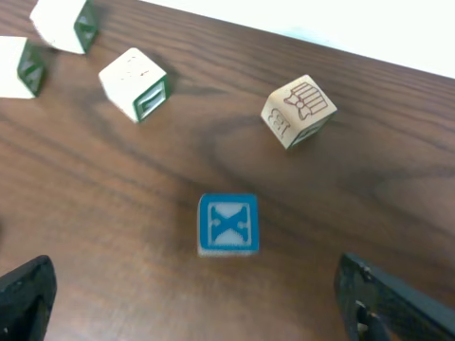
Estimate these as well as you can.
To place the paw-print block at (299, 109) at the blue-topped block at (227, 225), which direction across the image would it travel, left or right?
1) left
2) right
1
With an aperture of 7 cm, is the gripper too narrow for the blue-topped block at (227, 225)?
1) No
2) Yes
1
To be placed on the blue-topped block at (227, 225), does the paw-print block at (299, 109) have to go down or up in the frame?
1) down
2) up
1
